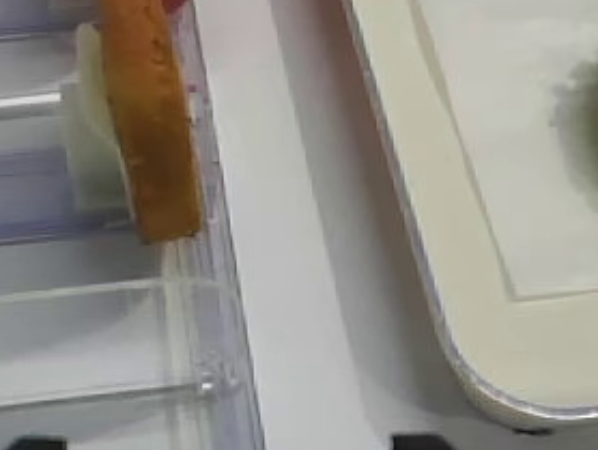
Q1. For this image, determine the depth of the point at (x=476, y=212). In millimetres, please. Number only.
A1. 352

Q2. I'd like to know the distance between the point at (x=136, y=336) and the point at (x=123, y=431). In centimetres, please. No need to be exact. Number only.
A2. 3

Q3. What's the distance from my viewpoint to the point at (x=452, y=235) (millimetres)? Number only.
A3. 346

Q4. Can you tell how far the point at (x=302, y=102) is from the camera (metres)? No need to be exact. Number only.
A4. 0.38

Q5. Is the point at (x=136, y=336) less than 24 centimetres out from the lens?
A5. No.

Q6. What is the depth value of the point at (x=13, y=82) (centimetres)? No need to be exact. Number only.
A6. 38

